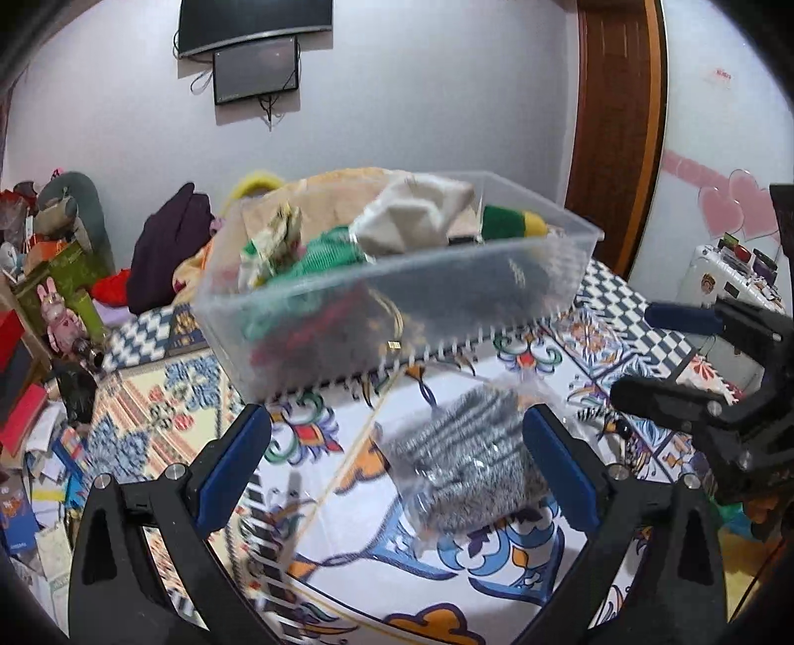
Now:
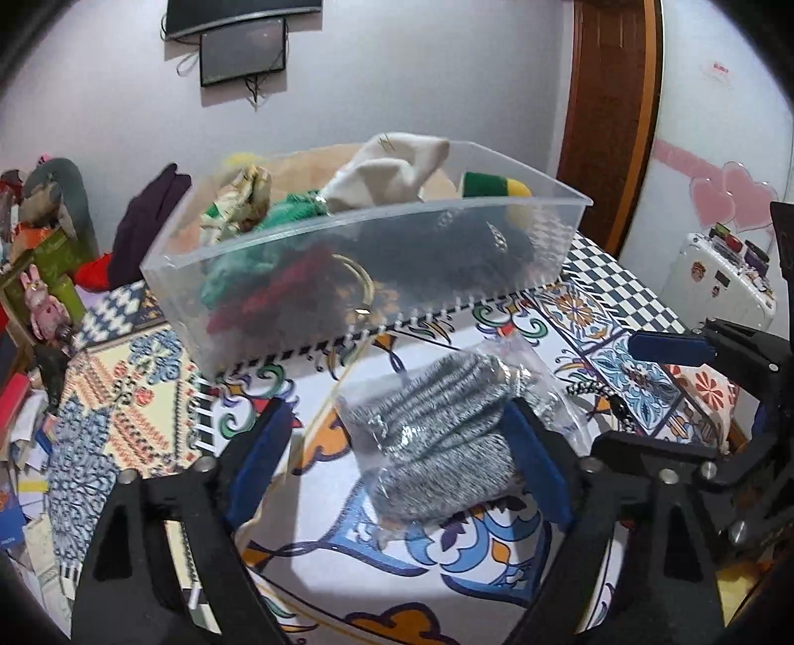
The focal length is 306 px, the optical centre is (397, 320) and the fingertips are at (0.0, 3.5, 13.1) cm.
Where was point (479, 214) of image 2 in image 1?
[502, 255]
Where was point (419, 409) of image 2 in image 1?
[450, 438]
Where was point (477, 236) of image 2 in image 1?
[498, 274]
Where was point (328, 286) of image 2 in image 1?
[360, 319]
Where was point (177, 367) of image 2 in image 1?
[217, 394]
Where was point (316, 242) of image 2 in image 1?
[355, 284]
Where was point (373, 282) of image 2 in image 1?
[402, 315]
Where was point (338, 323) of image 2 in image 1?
[370, 355]
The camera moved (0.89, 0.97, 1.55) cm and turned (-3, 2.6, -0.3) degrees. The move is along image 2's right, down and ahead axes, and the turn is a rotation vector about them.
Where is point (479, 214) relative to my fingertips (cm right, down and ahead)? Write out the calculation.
Same point in image 1: (502, 255)
Lens distortion: too large to triangulate
Estimated depth ≈ 14.0 cm
Right of the camera ≈ 4.0 cm
Down from the camera ≈ -5.2 cm
Offset = (right, down, depth) − fingertips = (4.0, -5.2, 14.0) − (0.0, 3.5, 13.1) = (4.0, -8.7, 0.9) cm
If I closed now, would that point be between the fingertips? no
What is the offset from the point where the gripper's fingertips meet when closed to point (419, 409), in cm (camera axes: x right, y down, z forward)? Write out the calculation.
Same point in image 1: (450, 438)
Lens distortion: too large to triangulate
Estimated depth ≈ 11.1 cm
Right of the camera ≈ 0.8 cm
Down from the camera ≈ 3.4 cm
Offset = (right, down, depth) − fingertips = (0.8, 3.4, 11.1) − (0.0, 3.5, 13.1) = (0.8, -0.1, -2.0) cm
If I closed now, would that point be between the fingertips? yes
